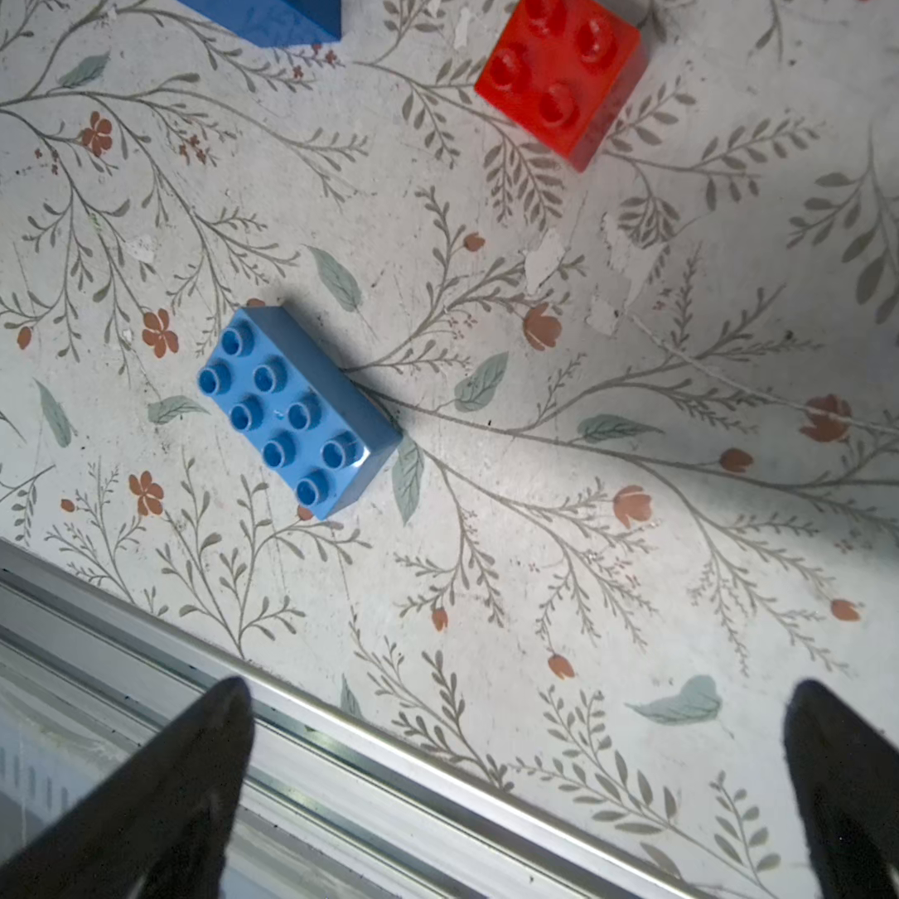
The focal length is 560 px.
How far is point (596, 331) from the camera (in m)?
0.16
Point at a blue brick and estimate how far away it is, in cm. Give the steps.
Location: (325, 437)
Endpoints: (253, 445), (336, 367)
Size in the image = sqrt((336 - 253)^2 + (445 - 367)^2) = 114 px
Real size: about 3.6 cm
Distance from the camera = focal length * real size / size in the image = 560 * 3.6 / 114 = 17.7 cm
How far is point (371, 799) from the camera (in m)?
0.21
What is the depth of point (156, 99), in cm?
20.2
